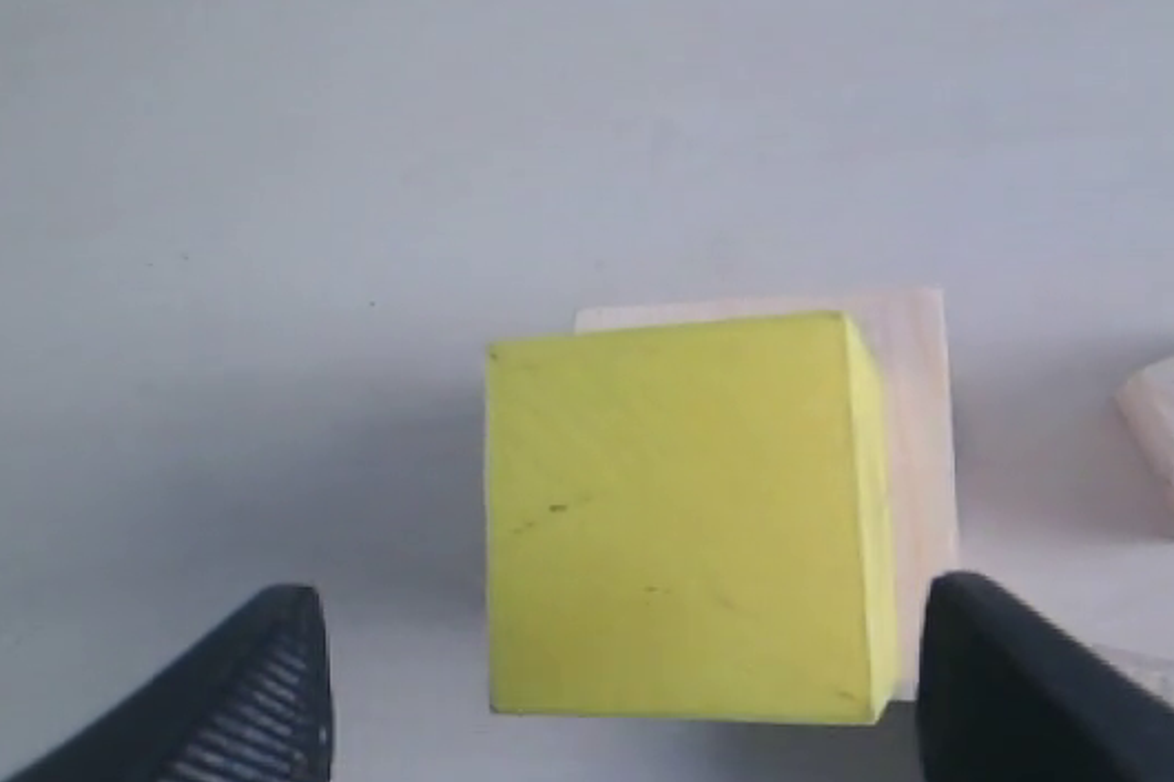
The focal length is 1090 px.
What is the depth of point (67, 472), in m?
0.383
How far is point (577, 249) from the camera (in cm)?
33.1
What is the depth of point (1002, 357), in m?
0.288
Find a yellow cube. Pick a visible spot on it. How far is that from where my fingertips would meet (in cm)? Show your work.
Where the fingertips would meet: pixel (624, 661), depth ≈ 12.0 cm
Yellow cube: pixel (690, 481), depth ≈ 16.7 cm
Forward = object depth − fingertip depth = 16.7 − 12.0 = 4.7 cm
Right of the fingertips ≈ 1.1 cm
Down from the fingertips ≈ -1.4 cm
Straight-line distance = √(forward² + right² + down²) = √(4.7² + 1.1² + (-1.4)²) = 5.0 cm
